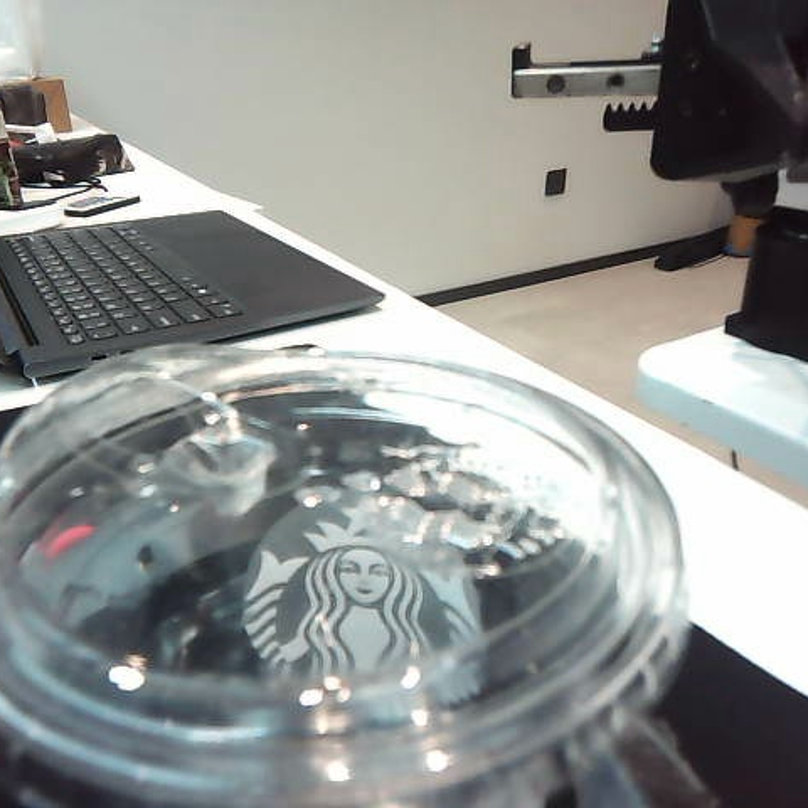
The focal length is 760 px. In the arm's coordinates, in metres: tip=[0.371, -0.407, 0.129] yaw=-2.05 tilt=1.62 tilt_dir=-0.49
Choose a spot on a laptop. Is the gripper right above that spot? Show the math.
Laptop: at (56, 302)
Going straight down, the gripper lands: below the image
Gap right in the image ≈ -0.179 m
Gap up in the image ≈ 0.393 m
Image right, in the arm's axes = (cos(yaw), sin(yaw)) = (cos(-2.05), sin(-2.05)) = (-0.461, -0.887)
Image up, in the arm's axes = (-sin(yaw), cos(yaw)) = (0.887, -0.461)
Move = gap right × image right + gap up × image up = -0.179 × (-0.461, -0.887) + 0.393 × (0.887, -0.461) = (0.431, -0.022) m
New position = tip + move = (0.371, -0.407) + (0.431, -0.022) = (0.802, -0.429) m
Distance to move = √(0.431² + (-0.022)²) = 0.432 m
Lined up (within 0.02 m)? 0.432 ≥ 0.02, so no
